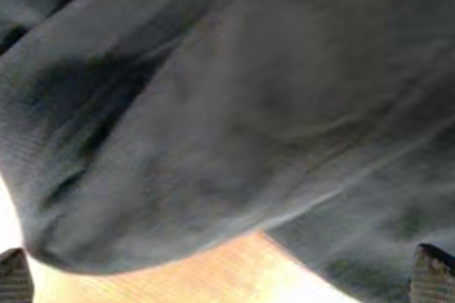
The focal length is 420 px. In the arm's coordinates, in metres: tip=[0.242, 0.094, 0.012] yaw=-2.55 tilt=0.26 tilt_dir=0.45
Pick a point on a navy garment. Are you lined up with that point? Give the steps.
Navy garment: at (319, 66)
Where the gripper would land: (241, 212)
Gap right in the picture ~ 0.017 m
Gap up in the picture ~ 0.041 m
Picture right, in the arm's axes = (cos(yaw), sin(yaw)) = (cos(-2.55), sin(-2.55)) = (-0.830, -0.558)
Picture up, in the arm's axes = (-sin(yaw), cos(yaw)) = (0.558, -0.830)
Move = gap right * picture right + gap up * picture up = 0.017 * (-0.830, -0.558) + 0.041 * (0.558, -0.830) = (0.009, -0.044) m
New position = tip + move = (0.242, 0.094) + (0.009, -0.044) = (0.251, 0.050) m
Distance to move = sqrt(0.009**2 + (-0.044)**2) = 0.045 m
Lined up (within 0.02 m)? 0.045 >= 0.02, so no
